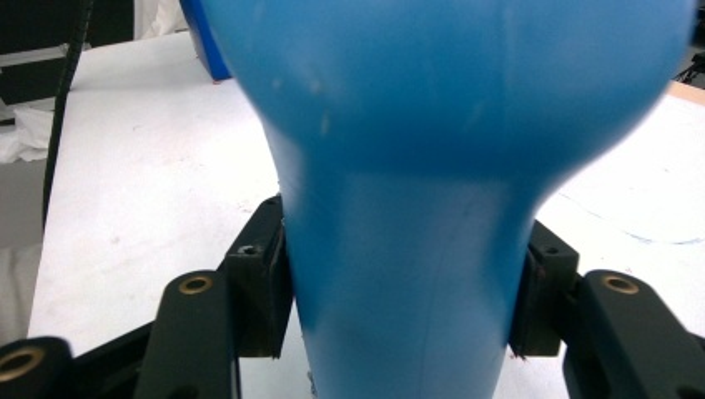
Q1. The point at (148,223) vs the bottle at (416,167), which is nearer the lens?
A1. the bottle at (416,167)

